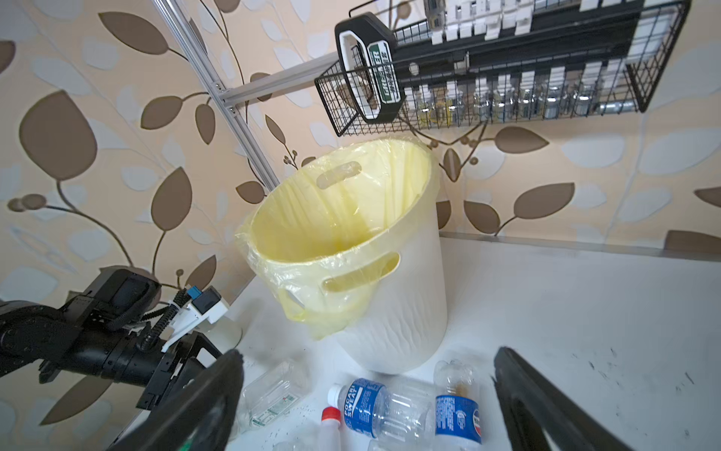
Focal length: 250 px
the bottle at pixel (454, 376) in-plane fingertip correction - Right: 4.8 in and down: 9.9 in
the bottle at pixel (454, 376) forward separation from fingertips along the approach axis - 6.5 in
